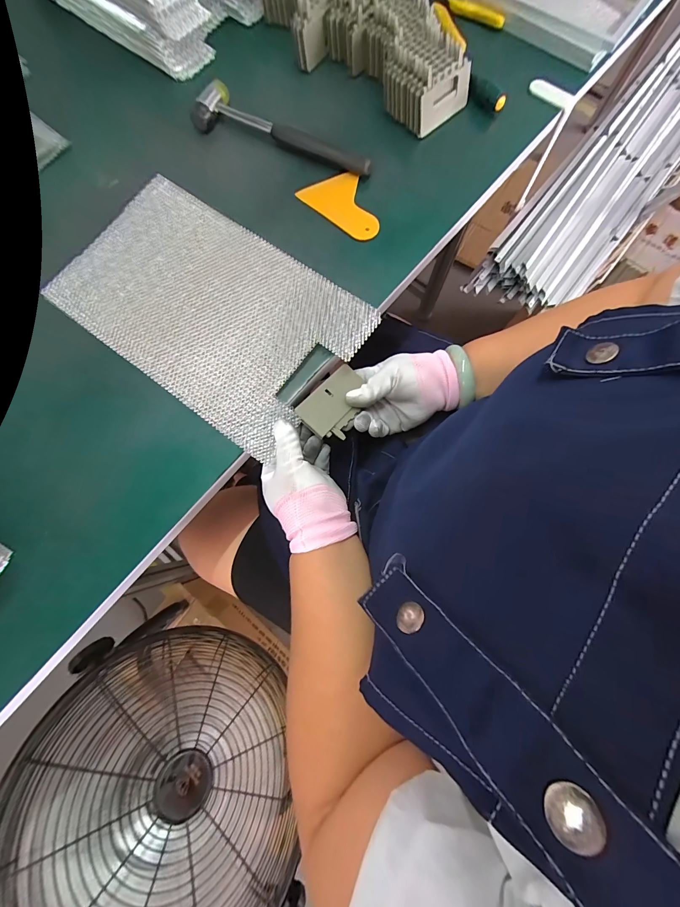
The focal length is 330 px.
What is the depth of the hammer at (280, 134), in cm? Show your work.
Edge pixels: (202, 90), (366, 178)
Physical size across the view ≈ 23.4 cm
Size in pixels = √((366 - 202)² + (178 - 90)²) = 186 px
Distance = focal length · physical size / size in pixels = 330 · 23.4 / 186 = 41.5 cm
